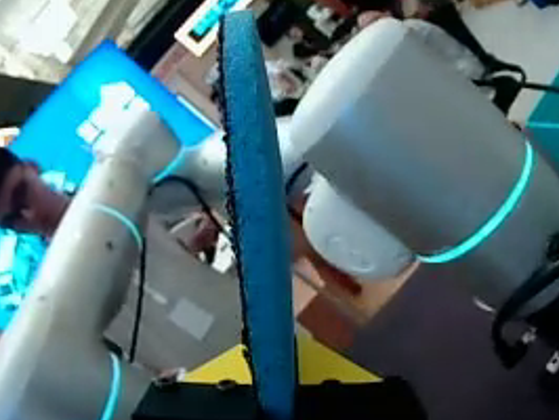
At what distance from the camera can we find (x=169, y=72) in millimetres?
6715

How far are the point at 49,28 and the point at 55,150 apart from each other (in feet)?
16.977

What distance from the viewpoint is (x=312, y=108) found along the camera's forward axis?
8.59 inches

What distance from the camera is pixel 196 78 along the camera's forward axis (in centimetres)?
683.5

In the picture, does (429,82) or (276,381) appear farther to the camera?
(429,82)

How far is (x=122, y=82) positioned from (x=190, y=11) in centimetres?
588.4

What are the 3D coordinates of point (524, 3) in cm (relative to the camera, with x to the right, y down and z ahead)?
(234.1, -192.2, 340.5)

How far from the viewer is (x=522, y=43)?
9.903ft

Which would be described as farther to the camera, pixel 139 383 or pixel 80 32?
pixel 80 32

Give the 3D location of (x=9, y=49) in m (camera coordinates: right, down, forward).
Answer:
(-3.689, -2.108, 4.917)

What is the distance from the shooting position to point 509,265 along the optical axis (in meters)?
0.218

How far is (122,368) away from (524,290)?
1.066 feet

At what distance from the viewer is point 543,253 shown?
215mm

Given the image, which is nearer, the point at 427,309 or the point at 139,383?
the point at 139,383

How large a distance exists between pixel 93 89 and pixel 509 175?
1455 mm

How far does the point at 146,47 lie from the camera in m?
6.517

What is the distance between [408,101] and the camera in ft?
0.648

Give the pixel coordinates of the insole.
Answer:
(257, 290)
